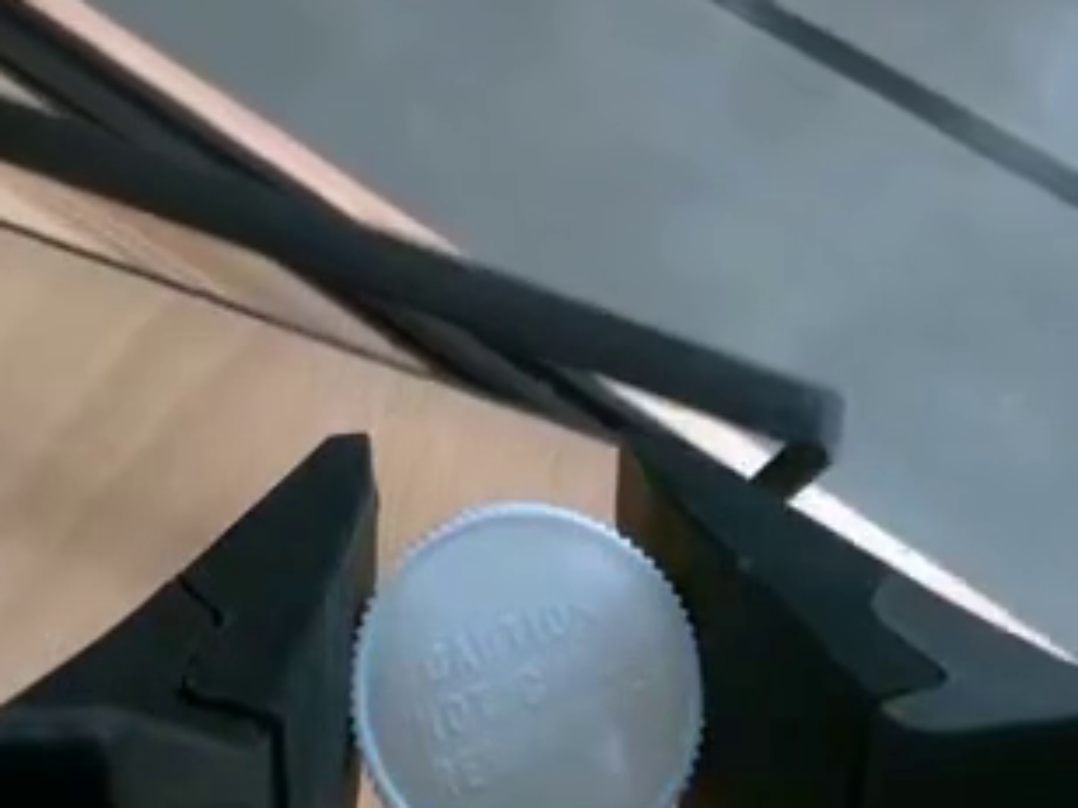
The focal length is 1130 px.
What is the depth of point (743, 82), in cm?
173.9
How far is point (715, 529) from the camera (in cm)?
8.1
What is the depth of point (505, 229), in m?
1.515
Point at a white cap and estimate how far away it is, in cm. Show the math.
Pixel: (526, 697)
Opposite edges: (355, 697), (701, 697)
Apparent size = 701 - 355 = 346 px
True size: about 2.5 cm
Distance from the camera = focal length * true size / apparent size = 1130 * 2.5 / 346 = 8.2 cm
